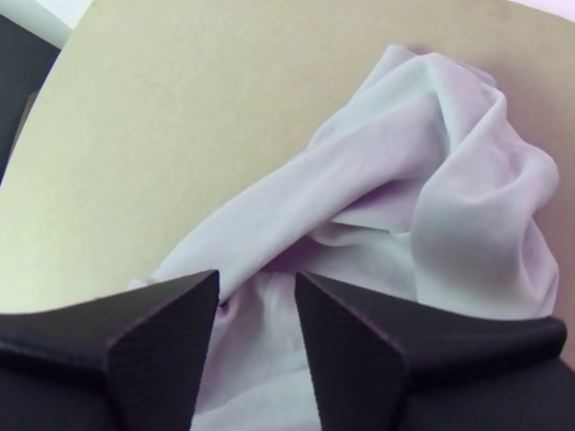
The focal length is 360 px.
Which is farther away in this picture, pixel (492,171) or pixel (218,97)? Pixel (218,97).
